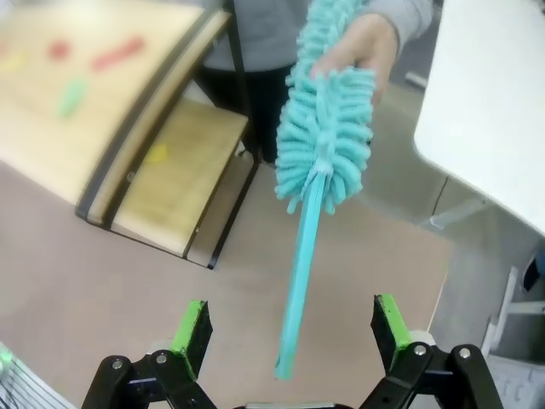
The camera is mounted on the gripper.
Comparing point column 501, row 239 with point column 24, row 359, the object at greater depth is point column 501, row 239.
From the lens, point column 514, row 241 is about 119 centimeters away.
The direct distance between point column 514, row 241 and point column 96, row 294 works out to 171 centimeters.
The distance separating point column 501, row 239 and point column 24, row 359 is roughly 187 centimeters.
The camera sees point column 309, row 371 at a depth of 46 centimeters.
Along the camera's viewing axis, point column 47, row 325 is 53 centimeters out.
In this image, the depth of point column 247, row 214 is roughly 54 centimeters.
